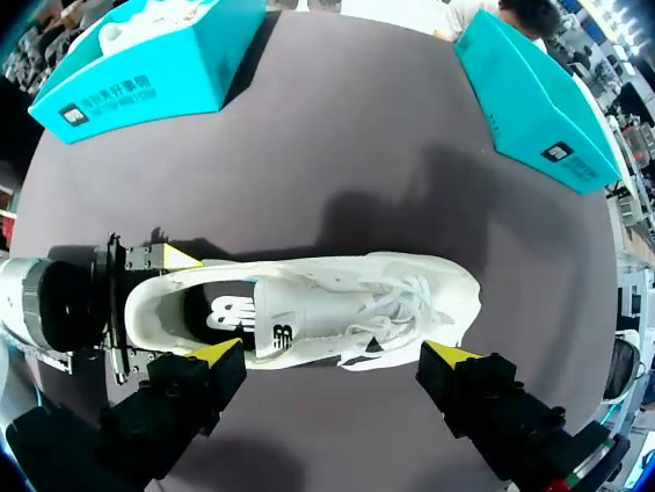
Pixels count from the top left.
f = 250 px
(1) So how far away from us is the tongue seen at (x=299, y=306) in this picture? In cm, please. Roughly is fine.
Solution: Around 14 centimeters.
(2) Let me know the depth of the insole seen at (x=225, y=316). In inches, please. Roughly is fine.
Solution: Roughly 7 inches.
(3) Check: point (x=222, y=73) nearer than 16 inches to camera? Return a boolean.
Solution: true
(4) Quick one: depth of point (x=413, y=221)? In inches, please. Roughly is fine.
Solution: The camera is 10 inches from point (x=413, y=221).
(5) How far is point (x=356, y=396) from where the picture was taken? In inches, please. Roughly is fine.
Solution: About 9 inches from the camera.
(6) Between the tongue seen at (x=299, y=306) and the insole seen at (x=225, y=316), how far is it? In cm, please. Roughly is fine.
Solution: My estimate is 8 centimeters.
